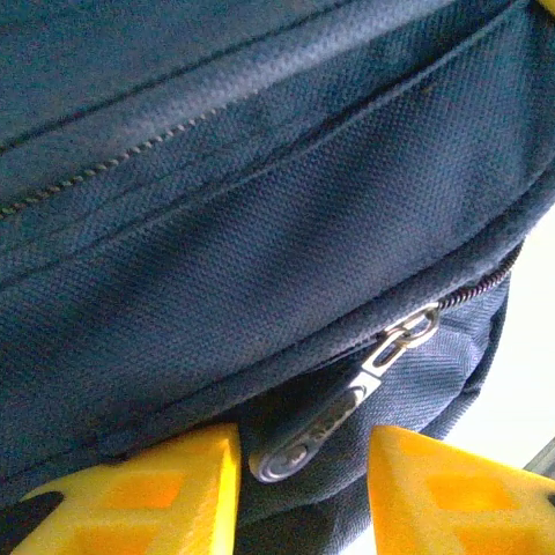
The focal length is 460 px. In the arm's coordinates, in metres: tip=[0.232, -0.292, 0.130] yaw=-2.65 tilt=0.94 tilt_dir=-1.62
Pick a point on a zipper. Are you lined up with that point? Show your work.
Zipper: at (294, 444)
Spot straight below the gripper: (305, 447)
Gap right in the picture ≈ -0.008 m
Gap up in the picture ≈ 0.001 m
Picture right, in the arm's axes = (cos(yaw), sin(yaw)) = (cos(-2.65), sin(-2.65)) = (-0.882, -0.472)
Picture up, in the arm's axes = (-sin(yaw), cos(yaw)) = (0.472, -0.882)
Move = gap right * picture right + gap up * picture up = -0.008 * (-0.882, -0.472) + 0.001 * (0.472, -0.882) = (0.008, 0.003) m
New position = tip + move = (0.232, -0.292) + (0.008, 0.003) = (0.240, -0.289) m
Distance to move = sqrt(0.008^2 + 0.003^2) = 0.009 m
Lined up (within 0.02 m)? 0.009 < 0.02, so yes
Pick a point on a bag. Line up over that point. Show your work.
Bag: at (199, 195)
Spot straight below the gripper: (305, 447)
Gap right in the picture ≈ -0.037 m
Gap up in the picture ≈ 0.035 m
Picture right, in the arm's axes = (cos(yaw), sin(yaw)) = (cos(-2.65), sin(-2.65)) = (-0.882, -0.472)
Picture up, in the arm's axes = (-sin(yaw), cos(yaw)) = (0.472, -0.882)
Move = gap right * picture right + gap up * picture up = -0.037 * (-0.882, -0.472) + 0.035 * (0.472, -0.882) = (0.049, -0.013) m
New position = tip + move = (0.232, -0.292) + (0.049, -0.013) = (0.281, -0.305) m
Distance to move = sqrt(0.049^2 + (-0.013)^2) = 0.051 m
Lined up already (within 0.02 m)? 0.051 >= 0.02, so no
